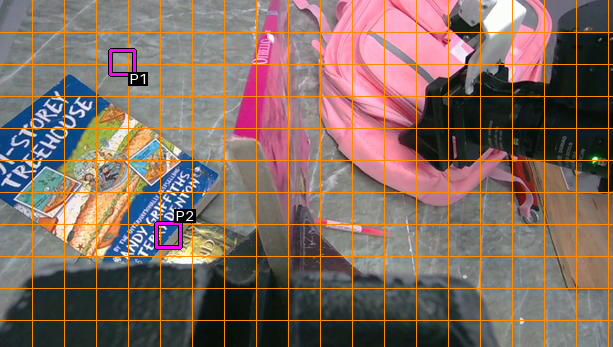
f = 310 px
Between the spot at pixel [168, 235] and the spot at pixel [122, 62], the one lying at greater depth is the spot at pixel [122, 62].
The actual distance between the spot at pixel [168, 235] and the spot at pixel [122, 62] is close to 24.4 cm.
